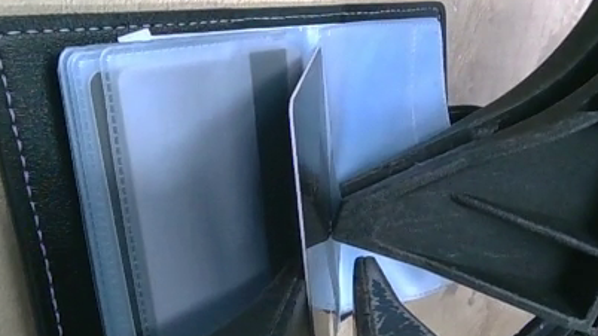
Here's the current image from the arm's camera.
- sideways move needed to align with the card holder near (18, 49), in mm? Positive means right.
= -54
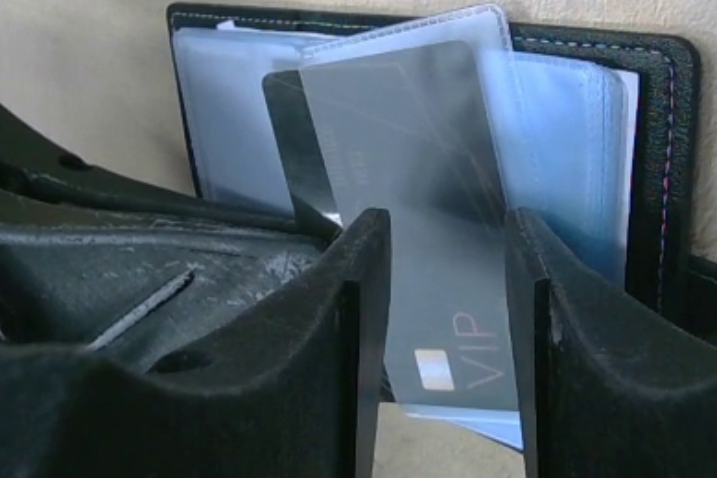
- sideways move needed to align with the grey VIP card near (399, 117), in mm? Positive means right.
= -11
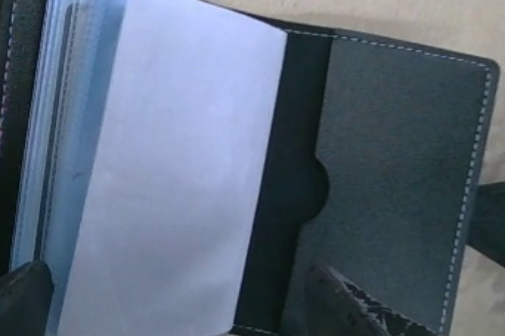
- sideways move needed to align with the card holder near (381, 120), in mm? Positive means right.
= 64
